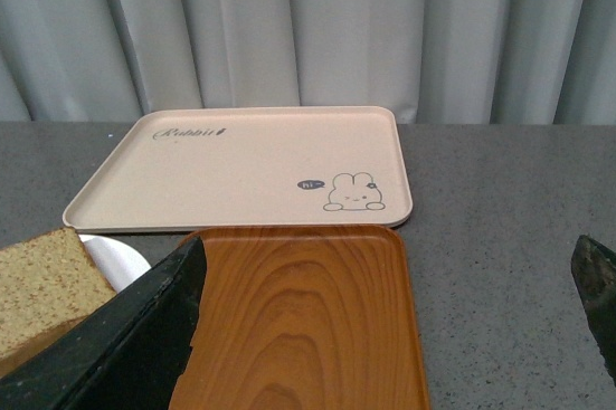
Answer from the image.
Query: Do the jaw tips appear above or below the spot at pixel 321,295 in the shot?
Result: In the shot, the jaw tips are above the spot at pixel 321,295.
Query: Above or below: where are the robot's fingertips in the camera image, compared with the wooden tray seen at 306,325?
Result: The robot's fingertips appear above the wooden tray seen at 306,325 in the camera image.
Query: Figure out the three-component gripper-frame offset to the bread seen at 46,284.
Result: Shift 9.2 in left, 7.3 in down and 6.3 in forward.
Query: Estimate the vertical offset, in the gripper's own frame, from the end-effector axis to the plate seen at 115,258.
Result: Estimate: 8.4 in down.
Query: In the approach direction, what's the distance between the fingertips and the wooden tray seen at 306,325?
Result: Roughly 6.5 in ahead of the tips.
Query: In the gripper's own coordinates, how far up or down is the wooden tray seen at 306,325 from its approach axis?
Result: For the arm to point straight at the wooden tray seen at 306,325, its up/down shift in the end effector's frame is 9.4 in down.
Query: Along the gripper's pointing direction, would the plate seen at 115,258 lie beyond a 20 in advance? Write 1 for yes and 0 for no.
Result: 0
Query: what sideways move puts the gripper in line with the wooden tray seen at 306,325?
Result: From here, 1.5 in left.
